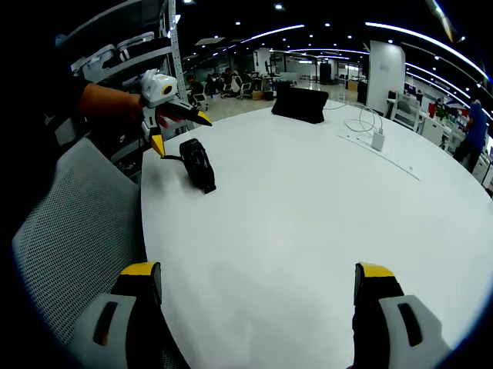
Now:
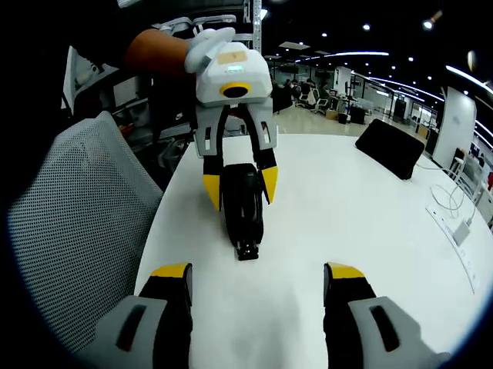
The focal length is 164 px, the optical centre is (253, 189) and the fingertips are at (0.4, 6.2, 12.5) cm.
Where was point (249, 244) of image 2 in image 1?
[208, 182]
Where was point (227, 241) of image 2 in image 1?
[195, 188]
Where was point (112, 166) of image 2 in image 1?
[98, 176]
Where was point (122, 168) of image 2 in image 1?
[105, 176]
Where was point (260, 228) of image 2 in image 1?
[211, 170]
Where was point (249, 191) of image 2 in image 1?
[198, 151]
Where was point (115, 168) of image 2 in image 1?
[100, 178]
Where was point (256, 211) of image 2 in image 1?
[205, 160]
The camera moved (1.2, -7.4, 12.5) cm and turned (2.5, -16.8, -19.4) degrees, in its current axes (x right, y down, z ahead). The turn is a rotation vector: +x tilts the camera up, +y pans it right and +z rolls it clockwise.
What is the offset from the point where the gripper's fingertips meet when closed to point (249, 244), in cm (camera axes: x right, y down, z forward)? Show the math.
In image 1: (208, 182)
Lens distortion: small
With the camera's turn undone = (208, 182) rotated by (-2.5, 16.8, 19.4) degrees = (260, 183)
Disparity in y = 183 - 244 = -61 px
Pixels from centre = 183 - 189 = -6 px
Depth = (focal length × move down - pixels from centre × move ahead) / disparity = (164 × (-7.4) - (-6) × 12.5) / (-61) = (-1213.6 - (-75)) / (-61) = -1138.6 / (-61) = 18.7 cm
Right of the camera ≈ -0.5 cm
Down from the camera ≈ 6.6 cm
From the fingertips = (right, down, depth) - fingertips = (-0.5, 6.6, 18.7) - (0.4, 6.2, 12.5) = (-0.9, 0.4, 6.2) cm
Would closing now pinch that exact spot? no
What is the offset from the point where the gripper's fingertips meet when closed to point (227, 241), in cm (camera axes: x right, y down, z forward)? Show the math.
In image 1: (195, 188)
Lens distortion: small
With the camera's turn undone = (195, 188) rotated by (-2.5, 16.8, 19.4) degrees = (247, 185)
Disparity in y = 185 - 241 = -56 px
Pixels from centre = 185 - 189 = -4 px
Depth = (focal length × move down - pixels from centre × move ahead) / disparity = (164 × (-7.4) - (-4) × 12.5) / (-56) = (-1213.6 - (-50)) / (-56) = -1163.6 / (-56) = 20.8 cm
Right of the camera ≈ -3.4 cm
Down from the camera ≈ 7.0 cm
From the fingertips = (right, down, depth) - fingertips = (-3.4, 7.0, 20.8) - (0.4, 6.2, 12.5) = (-3.8, 0.8, 8.3) cm
Would closing now pinch that exact spot? no
